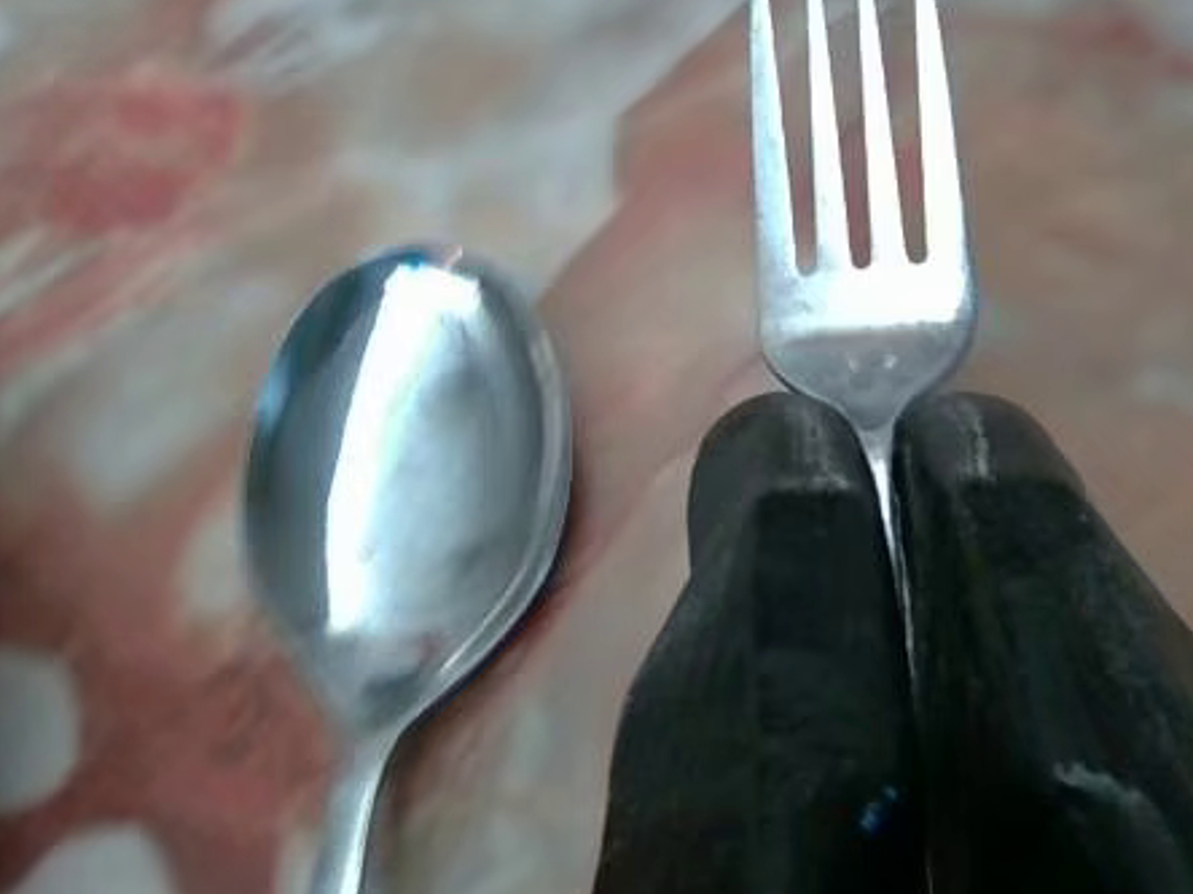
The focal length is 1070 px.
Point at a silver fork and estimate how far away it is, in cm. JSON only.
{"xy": [863, 339], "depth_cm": 12.5}
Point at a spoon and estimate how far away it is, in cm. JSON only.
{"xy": [409, 460], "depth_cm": 12.2}
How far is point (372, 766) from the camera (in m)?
0.120
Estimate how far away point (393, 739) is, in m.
0.121
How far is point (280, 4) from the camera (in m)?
0.208
